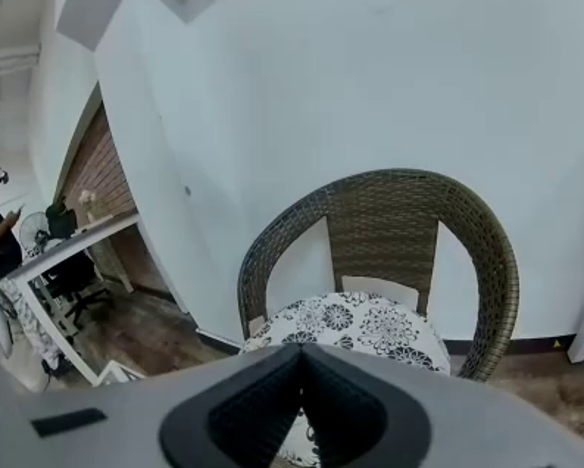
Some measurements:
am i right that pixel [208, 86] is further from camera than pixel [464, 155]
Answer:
Yes.
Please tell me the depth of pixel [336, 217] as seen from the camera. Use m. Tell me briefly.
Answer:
Roughly 0.556 metres from the viewpoint.
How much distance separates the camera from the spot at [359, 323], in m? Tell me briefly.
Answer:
Somewhere near 0.460 metres.
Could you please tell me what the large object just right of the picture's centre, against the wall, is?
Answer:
It is a chair with a rounded, woven back.
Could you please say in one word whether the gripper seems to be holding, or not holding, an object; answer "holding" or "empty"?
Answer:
Empty
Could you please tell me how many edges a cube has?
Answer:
A cube has 12 edges.
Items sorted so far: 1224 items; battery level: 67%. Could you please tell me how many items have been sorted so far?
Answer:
So far, 1224 items have been sorted.
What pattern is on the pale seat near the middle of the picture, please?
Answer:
It has a dark floral pattern on a white background.
